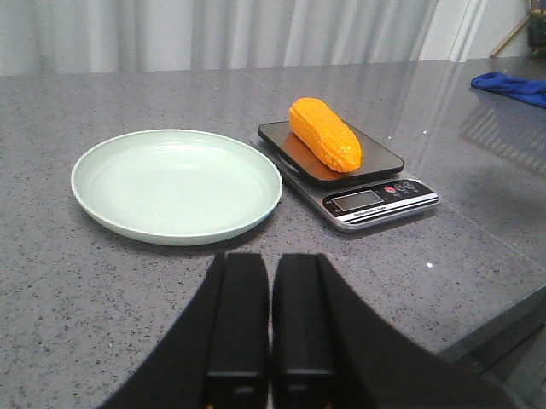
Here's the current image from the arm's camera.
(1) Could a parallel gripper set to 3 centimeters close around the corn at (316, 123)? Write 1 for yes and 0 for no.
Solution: 0
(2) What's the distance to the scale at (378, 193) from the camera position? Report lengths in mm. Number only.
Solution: 441
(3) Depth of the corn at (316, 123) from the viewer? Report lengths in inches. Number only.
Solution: 18.0
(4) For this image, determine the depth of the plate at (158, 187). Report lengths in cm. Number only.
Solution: 42.1
